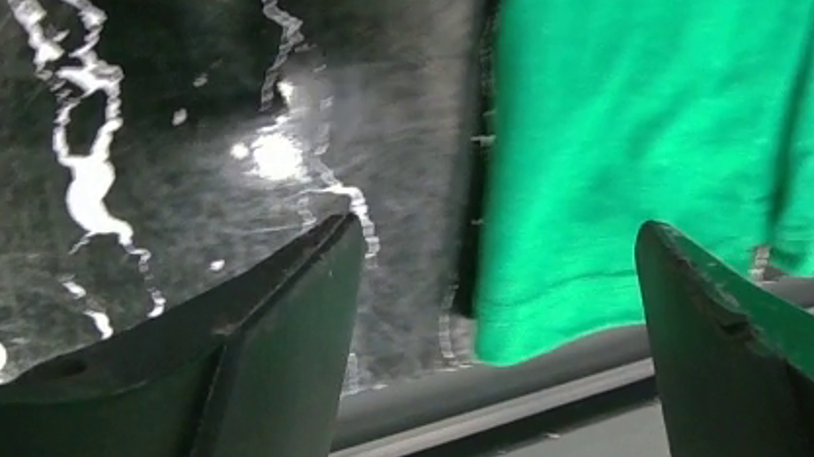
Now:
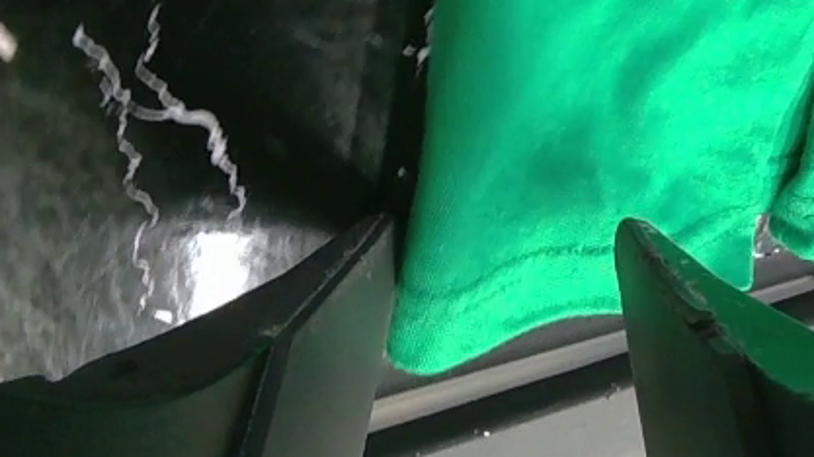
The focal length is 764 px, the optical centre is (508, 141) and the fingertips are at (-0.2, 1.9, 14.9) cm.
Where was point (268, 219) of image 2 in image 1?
[393, 259]
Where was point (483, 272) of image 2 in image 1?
[539, 289]
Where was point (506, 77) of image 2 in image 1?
[543, 149]
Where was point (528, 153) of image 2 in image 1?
[564, 201]
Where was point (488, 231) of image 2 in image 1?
[540, 258]
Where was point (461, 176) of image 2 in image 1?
[516, 217]
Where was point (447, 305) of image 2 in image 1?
[514, 313]
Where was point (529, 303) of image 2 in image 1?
[577, 316]
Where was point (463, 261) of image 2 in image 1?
[523, 280]
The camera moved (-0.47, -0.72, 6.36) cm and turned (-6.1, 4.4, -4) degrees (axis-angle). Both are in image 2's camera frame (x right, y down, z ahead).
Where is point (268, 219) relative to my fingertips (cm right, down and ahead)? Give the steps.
Match in image 1: (393, 259)
Lens distortion: small
Corrected for the turn = (393, 259) rotated by (6.1, -4.4, 4) degrees = (328, 168)
Parallax in x = 328 - 268 = 60 px
Pixels from centre = 328 - 508 = -180 px
Depth = (focal length * move right - pixels from centre * move ahead) / parallax = (764 * (-0.47) - (-180) * 6.36) / 60 = (-359.08 - (-1144.8)) / 60 = 785.72 / 60 = 13.1 cm
Right of the camera = (x - centre x) * depth / focal length = (268 - 508) * 13.1 / 764 = -4.1 cm
Down from the camera = (y - centre y) * depth / focal length = (219 - 141) * 13.1 / 764 = 1.3 cm
Offset = (right, down, depth) - fingertips = (-4.1, 1.3, 13.1) - (-0.2, 1.9, 14.9) = (-3.9, -0.6, -1.8) cm
Between the fingers? no
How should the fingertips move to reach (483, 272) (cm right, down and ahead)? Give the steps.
Match in image 1: (539, 289)
Lens distortion: small
Corrected for the turn = (539, 289) rotated by (6.1, -4.4, 4) degrees = (473, 206)
Parallax in y = 206 - 272 = -66 px
Pixels from centre = 206 - 141 = 65 px
Depth = (focal length * move down - pixels from centre * move ahead) / parallax = (764 * (-0.72) - 65 * 6.36) / (-66) = (-550.08 - 413.4) / (-66) = -963.48 / (-66) = 14.6 cm
Right of the camera = (x - centre x) * depth / focal length = (483 - 508) * 14.6 / 764 = -0.5 cm
Down from the camera = (y - centre y) * depth / focal length = (272 - 141) * 14.6 / 764 = 2.5 cm
Offset = (right, down, depth) - fingertips = (-0.5, 2.5, 14.6) - (-0.2, 1.9, 14.9) = (-0.3, 0.6, -0.3) cm
Between the fingers? yes
